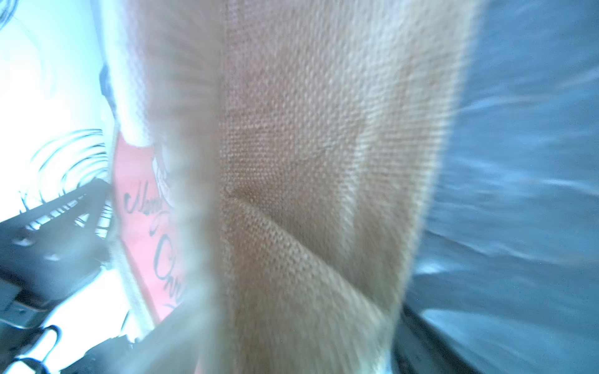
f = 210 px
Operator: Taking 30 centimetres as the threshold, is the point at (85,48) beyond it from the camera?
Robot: yes
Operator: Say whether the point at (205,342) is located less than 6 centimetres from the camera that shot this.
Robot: no
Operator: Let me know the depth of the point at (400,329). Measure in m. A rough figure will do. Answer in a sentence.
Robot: The z-distance from the camera to the point at (400,329) is 0.08 metres.
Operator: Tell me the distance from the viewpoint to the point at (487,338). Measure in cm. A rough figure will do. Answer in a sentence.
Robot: The range from the camera to the point at (487,338) is 7 centimetres.
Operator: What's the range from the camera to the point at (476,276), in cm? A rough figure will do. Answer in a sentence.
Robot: The camera sees the point at (476,276) at a depth of 7 centimetres.
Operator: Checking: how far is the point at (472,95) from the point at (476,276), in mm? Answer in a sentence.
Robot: A string stretched from the point at (472,95) to the point at (476,276) would measure 55 millimetres.
